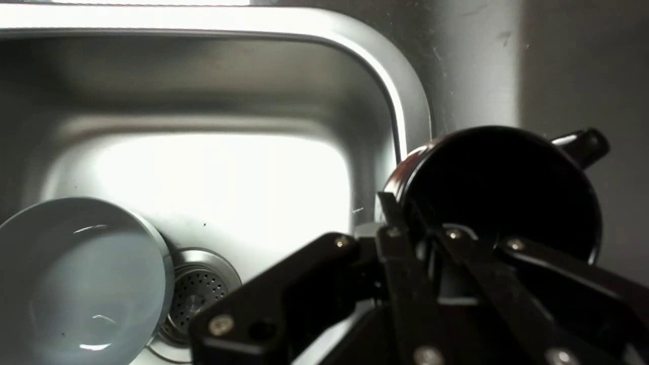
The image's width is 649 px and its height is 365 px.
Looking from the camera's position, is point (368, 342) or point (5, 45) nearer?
point (368, 342)

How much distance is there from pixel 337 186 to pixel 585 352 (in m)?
0.347

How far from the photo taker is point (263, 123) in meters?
0.427

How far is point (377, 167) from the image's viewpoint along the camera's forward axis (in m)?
0.370

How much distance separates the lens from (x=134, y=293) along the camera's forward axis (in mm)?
403

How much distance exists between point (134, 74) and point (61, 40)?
0.065 metres

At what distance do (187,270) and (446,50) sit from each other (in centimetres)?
34.5

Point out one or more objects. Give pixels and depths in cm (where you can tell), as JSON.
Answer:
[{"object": "handle", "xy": [586, 147]}, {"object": "bowl", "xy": [86, 278], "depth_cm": 40.8}, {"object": "counter", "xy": [568, 71], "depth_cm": 31.4}, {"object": "cup", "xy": [501, 188], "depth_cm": 18.8}, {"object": "sink", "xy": [411, 101], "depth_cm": 29.1}]

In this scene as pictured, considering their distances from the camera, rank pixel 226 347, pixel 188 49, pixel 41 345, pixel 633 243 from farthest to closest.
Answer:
1. pixel 41 345
2. pixel 188 49
3. pixel 633 243
4. pixel 226 347

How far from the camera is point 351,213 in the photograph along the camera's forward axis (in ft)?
1.337

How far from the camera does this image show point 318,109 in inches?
16.15

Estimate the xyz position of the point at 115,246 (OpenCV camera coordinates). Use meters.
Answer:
(-0.232, 0.069, 0.408)

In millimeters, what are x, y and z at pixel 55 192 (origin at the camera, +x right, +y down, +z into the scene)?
(-312, 10, 428)

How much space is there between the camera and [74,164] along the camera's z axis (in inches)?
16.93

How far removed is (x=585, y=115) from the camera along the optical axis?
0.307m

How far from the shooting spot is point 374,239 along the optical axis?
128 mm

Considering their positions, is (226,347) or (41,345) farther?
(41,345)

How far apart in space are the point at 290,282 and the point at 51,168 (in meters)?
0.447
